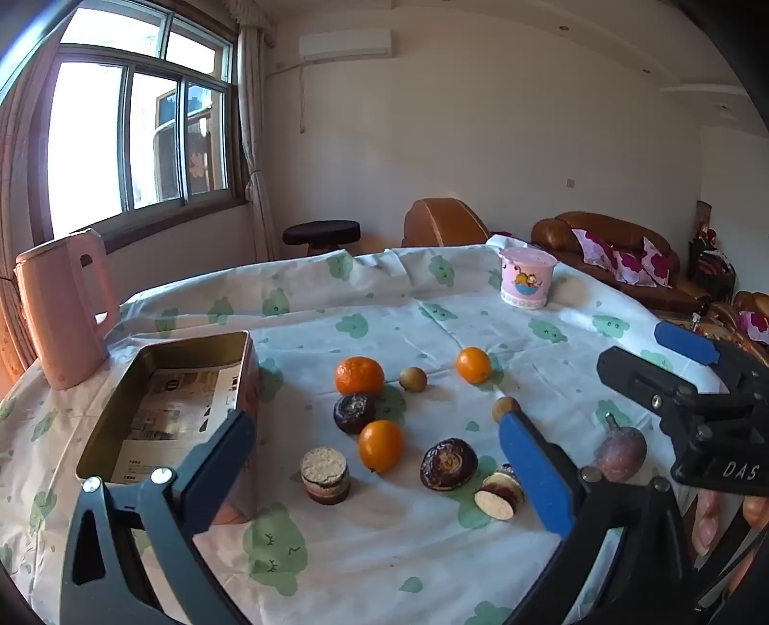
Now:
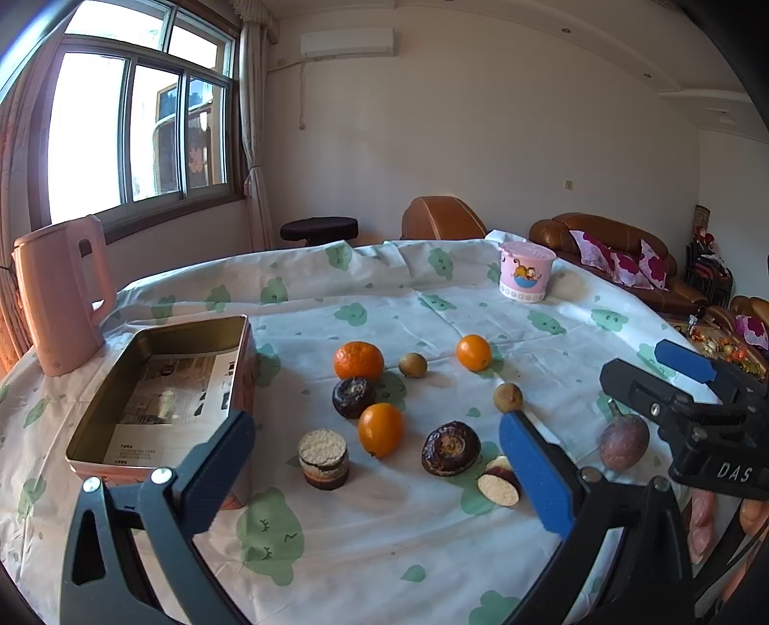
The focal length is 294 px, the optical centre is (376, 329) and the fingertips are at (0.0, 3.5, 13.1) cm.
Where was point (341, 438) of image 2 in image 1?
[342, 456]
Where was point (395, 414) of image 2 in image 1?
[395, 430]
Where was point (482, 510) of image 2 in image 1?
[478, 524]
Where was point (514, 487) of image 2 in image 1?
[508, 502]
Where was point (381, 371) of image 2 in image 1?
[381, 386]
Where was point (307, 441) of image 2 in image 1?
[309, 459]
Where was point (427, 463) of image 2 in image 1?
[425, 479]
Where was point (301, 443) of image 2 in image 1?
[303, 461]
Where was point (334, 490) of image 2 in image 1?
[336, 504]
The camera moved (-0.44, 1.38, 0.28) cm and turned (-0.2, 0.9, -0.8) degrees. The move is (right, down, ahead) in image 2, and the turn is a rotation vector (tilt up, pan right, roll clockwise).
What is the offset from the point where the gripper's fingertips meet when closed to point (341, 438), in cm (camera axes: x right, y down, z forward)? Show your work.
Same point in image 1: (342, 456)
Lens distortion: too large to triangulate
Depth by eye ~ 18.3 cm
Right of the camera ~ -2.3 cm
Down from the camera ~ 7.2 cm
Offset = (right, down, depth) - fingertips = (-2.3, 7.2, 18.3) - (0.0, 3.5, 13.1) = (-2.3, 3.7, 5.2) cm
Between the fingers? no
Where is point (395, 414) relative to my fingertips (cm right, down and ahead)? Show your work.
Same point in image 1: (395, 430)
Lens distortion: too large to triangulate
Depth by eye ~ 20.6 cm
Right of the camera ~ 1.4 cm
Down from the camera ~ 6.1 cm
Offset = (right, down, depth) - fingertips = (1.4, 6.1, 20.6) - (0.0, 3.5, 13.1) = (1.4, 2.6, 7.5) cm
Between the fingers? no
